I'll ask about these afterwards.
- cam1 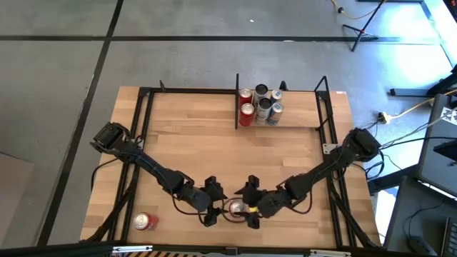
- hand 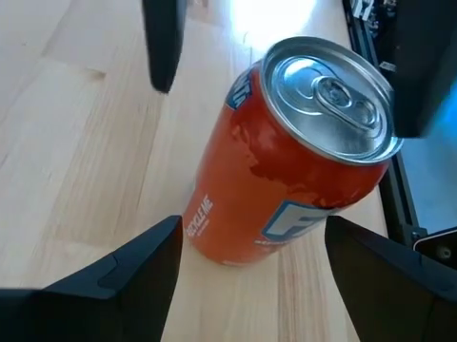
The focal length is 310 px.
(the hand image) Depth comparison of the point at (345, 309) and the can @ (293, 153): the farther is the point at (345, 309).
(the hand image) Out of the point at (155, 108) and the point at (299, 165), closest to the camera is the point at (299, 165).
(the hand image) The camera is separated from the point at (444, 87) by 9 cm.
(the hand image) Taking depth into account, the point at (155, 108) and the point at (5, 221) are 12 cm apart.
